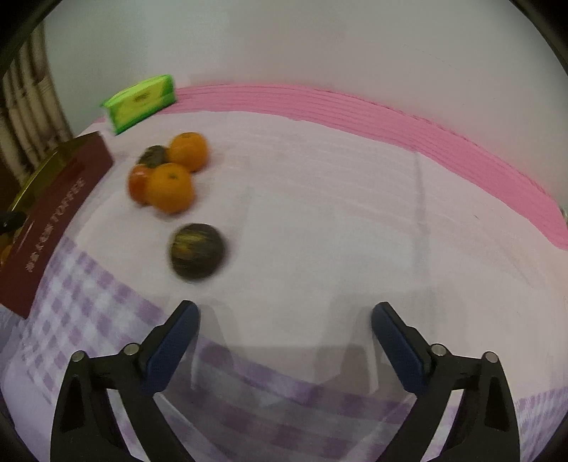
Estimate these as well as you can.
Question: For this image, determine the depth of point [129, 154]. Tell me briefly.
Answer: I'd estimate 21.4 centimeters.

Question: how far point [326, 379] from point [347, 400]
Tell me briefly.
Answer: Looks like 1.7 centimeters.

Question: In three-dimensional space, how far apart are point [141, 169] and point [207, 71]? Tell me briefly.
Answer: That's roughly 35.7 centimeters.

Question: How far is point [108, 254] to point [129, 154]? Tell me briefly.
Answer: Best guess: 16.2 centimeters.

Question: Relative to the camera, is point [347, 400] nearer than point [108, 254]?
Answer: Yes.

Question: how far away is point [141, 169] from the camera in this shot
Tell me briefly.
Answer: About 14.3 centimeters.

